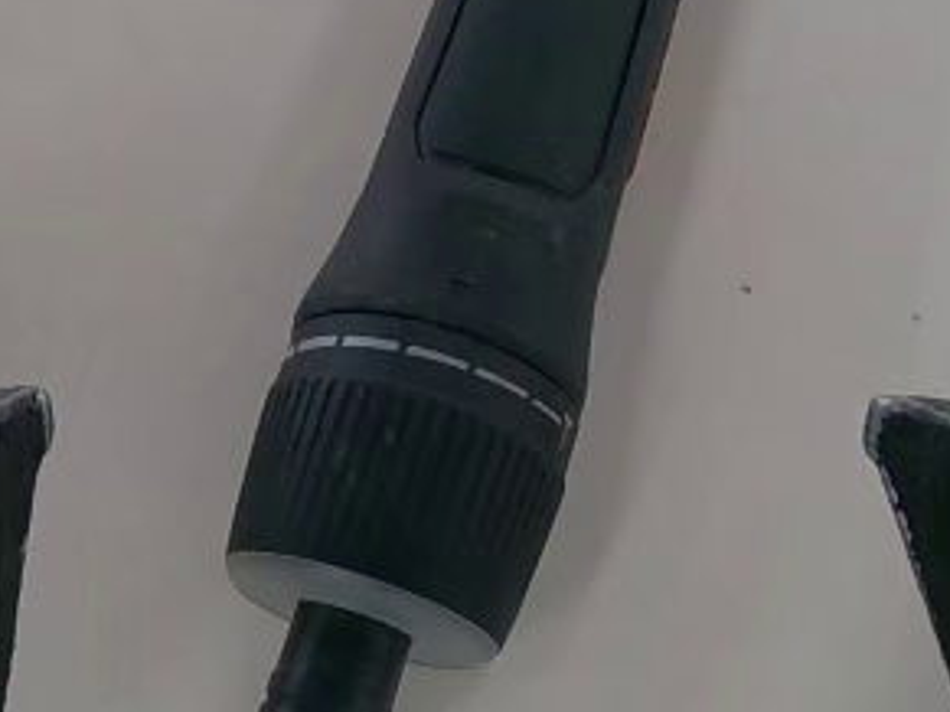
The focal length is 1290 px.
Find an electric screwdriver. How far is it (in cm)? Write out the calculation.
Position in the image: (517, 197)
Edges: (328, 259), (588, 334)
Apparent size = sqrt((588 - 328)^2 + (334 - 259)^2) = 271 px
Actual size: about 3.2 cm
Distance from the camera = focal length * actual size / apparent size = 1290 * 3.2 / 271 = 15.2 cm
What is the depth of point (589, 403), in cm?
16.6
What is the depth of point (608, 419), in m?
0.165
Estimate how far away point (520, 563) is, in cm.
13.9
